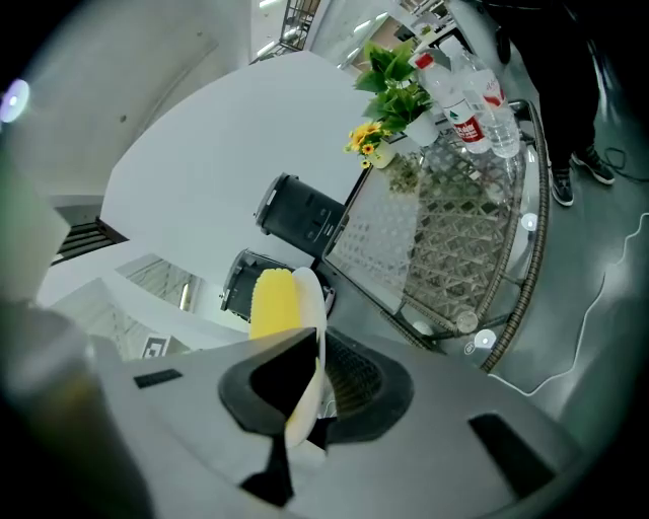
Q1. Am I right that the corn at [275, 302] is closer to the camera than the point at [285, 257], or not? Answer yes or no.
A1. Yes

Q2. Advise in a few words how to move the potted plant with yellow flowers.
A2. Hold the pot, keep it upright

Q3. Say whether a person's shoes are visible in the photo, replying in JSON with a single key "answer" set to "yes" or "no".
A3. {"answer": "yes"}

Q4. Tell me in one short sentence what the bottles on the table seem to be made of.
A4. They seem to be made of clear plastic.

